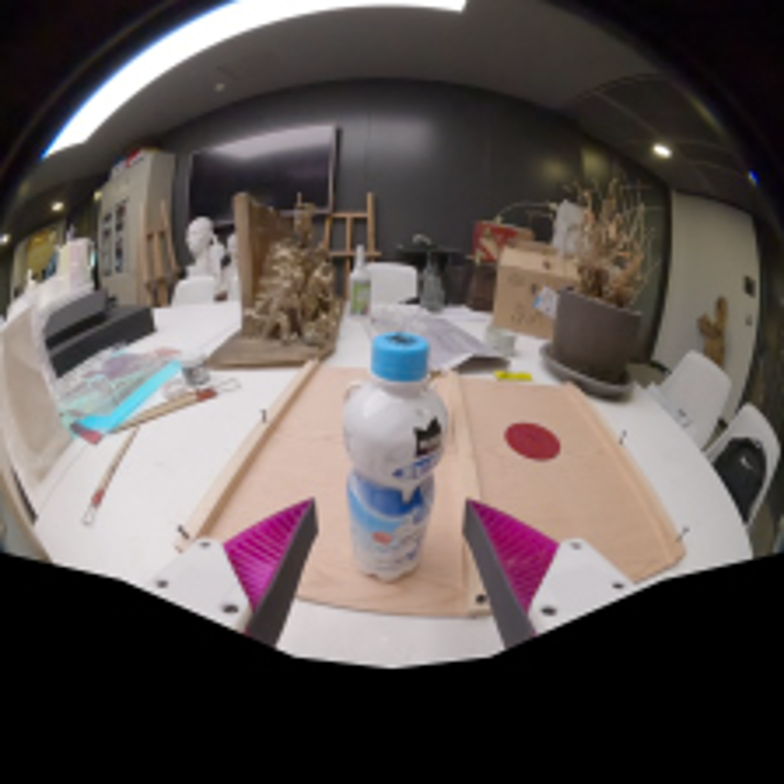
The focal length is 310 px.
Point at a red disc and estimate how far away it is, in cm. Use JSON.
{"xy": [533, 442], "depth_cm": 42.3}
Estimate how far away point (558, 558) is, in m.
0.085
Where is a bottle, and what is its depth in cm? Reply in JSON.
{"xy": [397, 425], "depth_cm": 15.4}
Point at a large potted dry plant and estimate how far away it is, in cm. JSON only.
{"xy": [596, 323], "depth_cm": 52.8}
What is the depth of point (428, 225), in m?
2.260
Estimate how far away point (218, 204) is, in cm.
201.9
